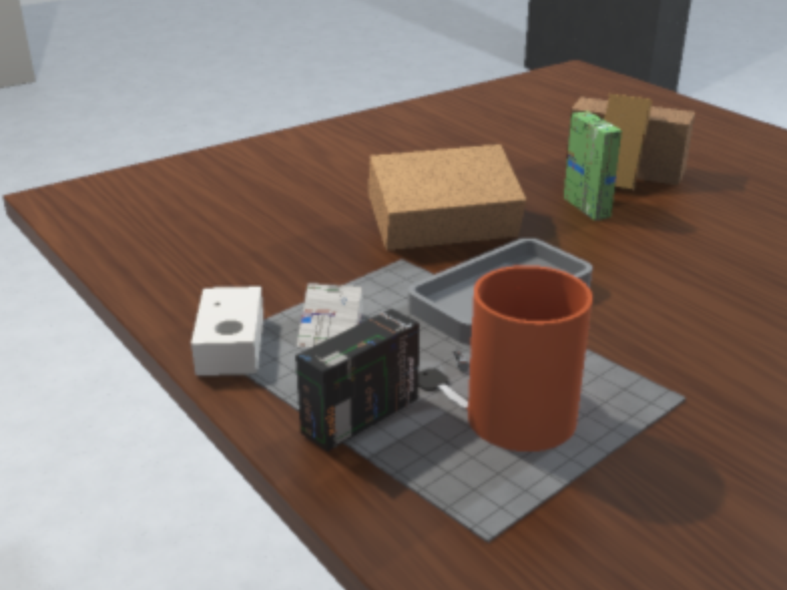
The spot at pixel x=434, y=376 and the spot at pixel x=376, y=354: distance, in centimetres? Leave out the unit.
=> 9.3
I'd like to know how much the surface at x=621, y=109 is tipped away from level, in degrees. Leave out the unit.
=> 64
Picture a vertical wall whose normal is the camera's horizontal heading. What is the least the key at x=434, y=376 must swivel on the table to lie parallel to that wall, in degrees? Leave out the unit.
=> 55
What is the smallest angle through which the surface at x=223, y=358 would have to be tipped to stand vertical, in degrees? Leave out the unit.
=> 0
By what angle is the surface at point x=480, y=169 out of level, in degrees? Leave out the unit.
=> 17
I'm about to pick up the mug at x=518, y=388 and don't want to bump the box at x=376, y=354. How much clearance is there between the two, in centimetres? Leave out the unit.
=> 3.9
